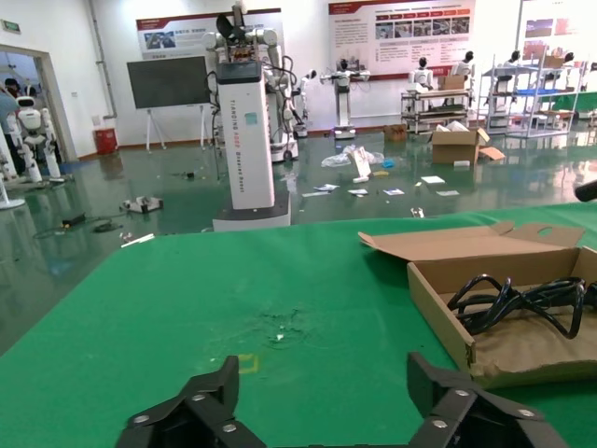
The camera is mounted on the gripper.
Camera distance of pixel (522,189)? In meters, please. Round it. The distance from the camera to pixel (522,189) is 3.31 meters.
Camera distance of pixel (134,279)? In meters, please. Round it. The distance from the camera to pixel (134,279) is 0.65 meters.
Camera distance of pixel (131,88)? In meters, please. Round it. The distance from the camera to pixel (131,88) is 6.24 meters.
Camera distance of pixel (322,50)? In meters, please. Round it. The distance from the camera to pixel (322,50) is 6.09 meters.
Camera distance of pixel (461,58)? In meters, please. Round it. The distance from the camera to pixel (461,58) is 5.99 meters.
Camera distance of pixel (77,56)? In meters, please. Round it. The distance from the camera to pixel (77,56) is 5.82 meters.
